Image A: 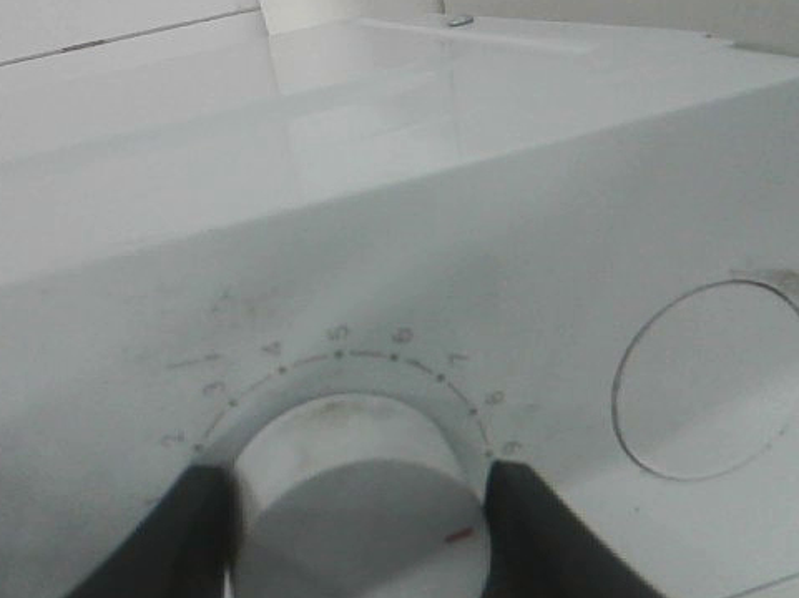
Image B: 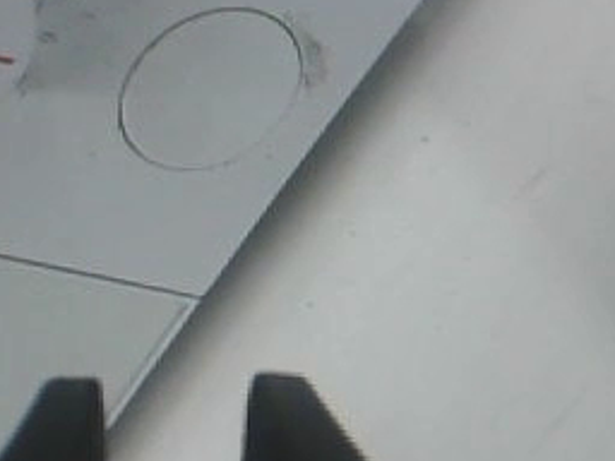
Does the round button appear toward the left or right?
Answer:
left
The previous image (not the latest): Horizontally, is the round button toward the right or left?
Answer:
right
